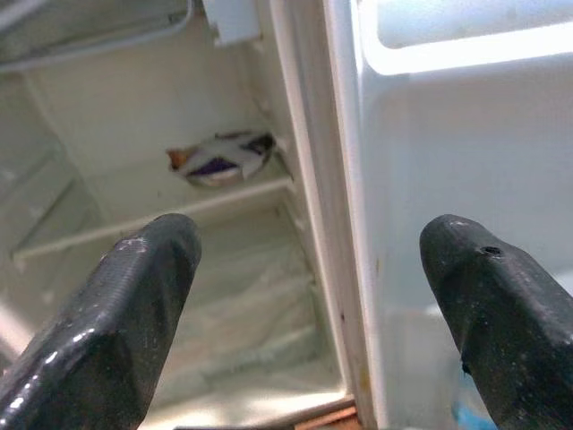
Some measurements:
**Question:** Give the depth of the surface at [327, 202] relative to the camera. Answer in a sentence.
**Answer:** Relative to the camera, the surface at [327, 202] sits at a depth of 39 centimetres.

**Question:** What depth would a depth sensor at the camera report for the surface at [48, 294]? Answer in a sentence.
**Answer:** As far as I can tell, the surface at [48, 294] is 51 centimetres from the camera.

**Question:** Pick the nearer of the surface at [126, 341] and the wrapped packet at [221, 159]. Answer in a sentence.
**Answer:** In the depth comparison of the surface at [126, 341] and the wrapped packet at [221, 159], the closer one is the surface at [126, 341].

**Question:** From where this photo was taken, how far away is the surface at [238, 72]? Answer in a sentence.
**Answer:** The surface at [238, 72] sits 63 centimetres from the camera.

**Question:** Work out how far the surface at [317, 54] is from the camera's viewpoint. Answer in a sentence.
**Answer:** Relative to the camera, the surface at [317, 54] sits at a depth of 28 centimetres.

